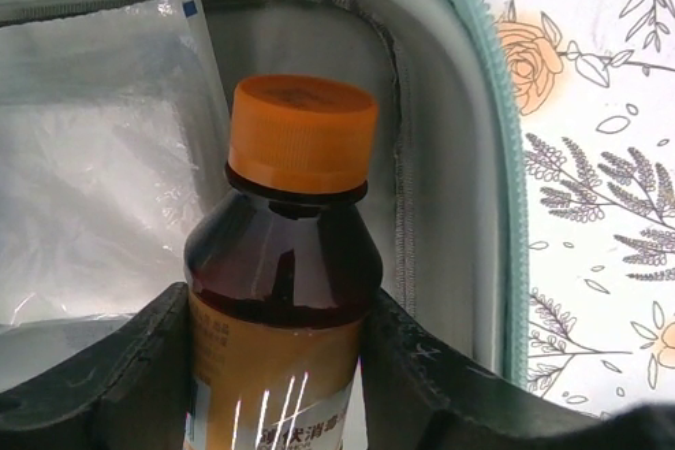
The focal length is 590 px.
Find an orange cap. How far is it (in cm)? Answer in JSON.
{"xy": [304, 116], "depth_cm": 10.7}
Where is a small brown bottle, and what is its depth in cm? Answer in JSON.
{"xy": [283, 261], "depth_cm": 11.5}
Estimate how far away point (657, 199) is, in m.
0.171
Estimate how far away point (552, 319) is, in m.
0.186
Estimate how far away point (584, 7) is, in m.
0.155
